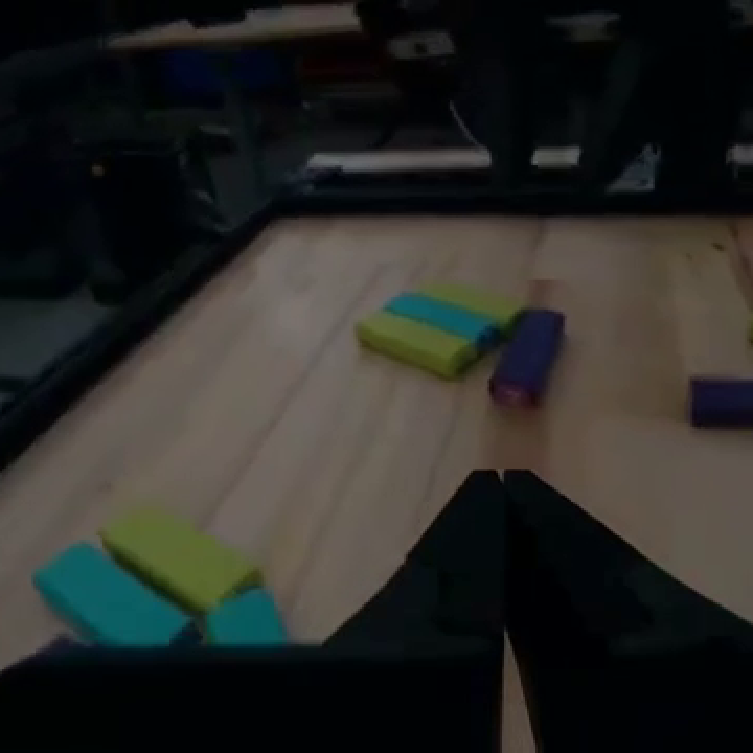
<question>Which side of the green block at (178, 561) would you tap to send it toward the middle of the picture, right or left?
A. right B. left</question>
<answer>B</answer>
<question>The purple block at (517, 383) would end up on which side, right or left, if the picture were turned through 180°?
A. left B. right</question>
<answer>A</answer>
<question>Interpolating halfway from the purple block at (517, 383) toward the green block at (178, 561), is the new point to the left or right of where you started?
A. right B. left</question>
<answer>B</answer>
